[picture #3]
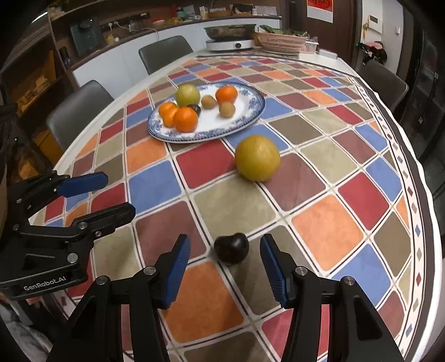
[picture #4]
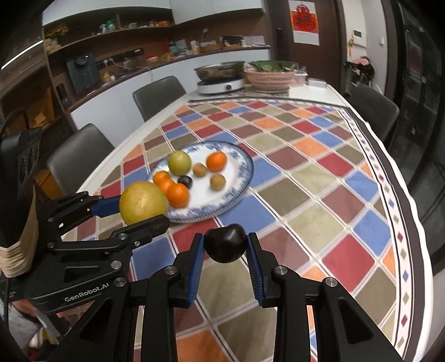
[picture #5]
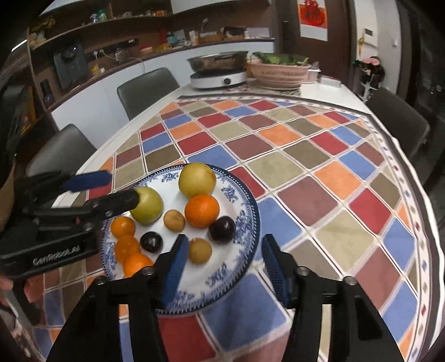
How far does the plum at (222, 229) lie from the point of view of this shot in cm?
17.6 cm
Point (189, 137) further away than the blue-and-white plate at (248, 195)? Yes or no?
yes
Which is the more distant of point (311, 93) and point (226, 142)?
point (311, 93)
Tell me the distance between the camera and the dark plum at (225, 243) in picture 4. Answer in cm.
10.5 cm
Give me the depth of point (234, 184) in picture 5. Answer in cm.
23.0 cm
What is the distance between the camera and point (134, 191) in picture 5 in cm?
13.4 cm
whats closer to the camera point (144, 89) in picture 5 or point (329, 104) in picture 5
point (329, 104) in picture 5
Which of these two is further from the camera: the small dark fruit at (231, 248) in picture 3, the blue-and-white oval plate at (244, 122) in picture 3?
the blue-and-white oval plate
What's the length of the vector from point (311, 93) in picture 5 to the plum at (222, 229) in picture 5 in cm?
63.4 cm
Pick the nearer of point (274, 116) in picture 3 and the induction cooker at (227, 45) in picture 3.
point (274, 116) in picture 3
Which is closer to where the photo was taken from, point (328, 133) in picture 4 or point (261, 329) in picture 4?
point (261, 329) in picture 4
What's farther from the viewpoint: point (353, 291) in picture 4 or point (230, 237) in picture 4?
point (353, 291) in picture 4
